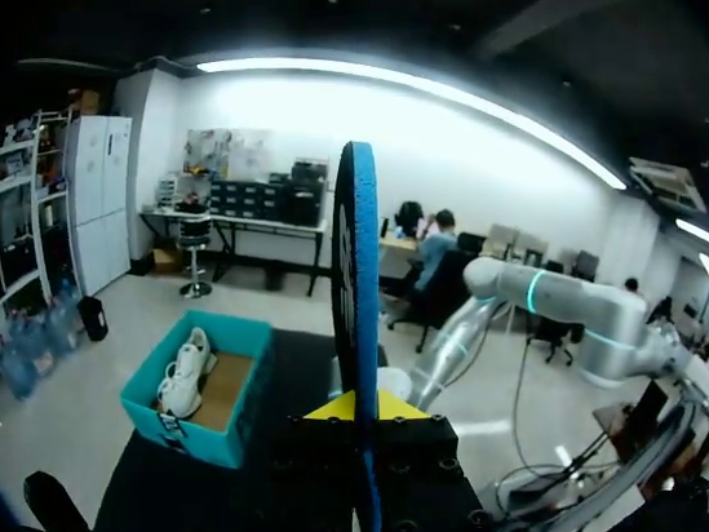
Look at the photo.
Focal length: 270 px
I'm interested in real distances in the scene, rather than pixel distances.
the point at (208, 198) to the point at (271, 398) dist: 2.99 metres
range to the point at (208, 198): 2.93 metres
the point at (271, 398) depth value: 0.68 metres
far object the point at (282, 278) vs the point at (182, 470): the point at (282, 278)
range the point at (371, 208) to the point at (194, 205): 3.19 metres
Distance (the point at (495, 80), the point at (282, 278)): 3.41 metres
